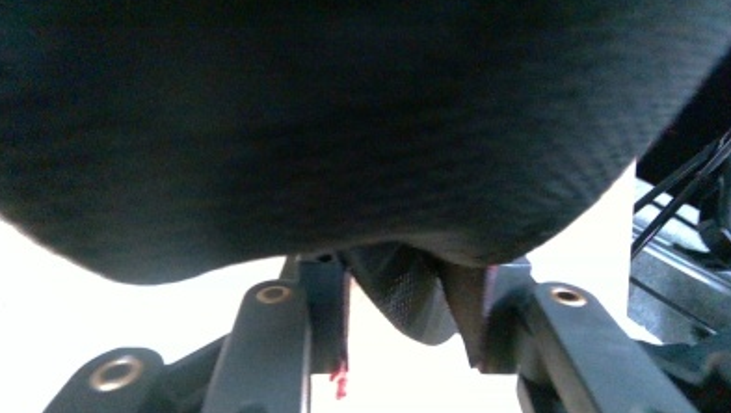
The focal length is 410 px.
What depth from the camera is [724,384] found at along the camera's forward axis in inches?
2.47

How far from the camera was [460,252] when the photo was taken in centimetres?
6.9

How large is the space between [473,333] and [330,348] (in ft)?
0.101

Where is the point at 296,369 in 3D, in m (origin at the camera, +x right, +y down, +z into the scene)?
(-0.010, 0.023, 0.057)

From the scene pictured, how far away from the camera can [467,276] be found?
0.290ft

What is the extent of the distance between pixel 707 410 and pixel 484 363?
1.40 inches

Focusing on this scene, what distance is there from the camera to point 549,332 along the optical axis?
6.7cm

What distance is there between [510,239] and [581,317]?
0.020 metres

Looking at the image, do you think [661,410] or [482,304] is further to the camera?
[482,304]

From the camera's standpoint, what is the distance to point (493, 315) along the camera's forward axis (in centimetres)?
8.3

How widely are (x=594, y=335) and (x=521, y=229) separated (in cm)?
2.1

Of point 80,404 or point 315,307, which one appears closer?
point 80,404

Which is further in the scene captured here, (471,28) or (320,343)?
(320,343)

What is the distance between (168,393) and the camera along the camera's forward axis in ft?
0.200

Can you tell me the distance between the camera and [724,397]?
0.205ft

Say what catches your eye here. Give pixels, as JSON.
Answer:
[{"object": "cap", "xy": [335, 116]}]

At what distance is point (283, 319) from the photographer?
0.068 meters

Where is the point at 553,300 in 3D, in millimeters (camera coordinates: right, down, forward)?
(34, 17, 73)
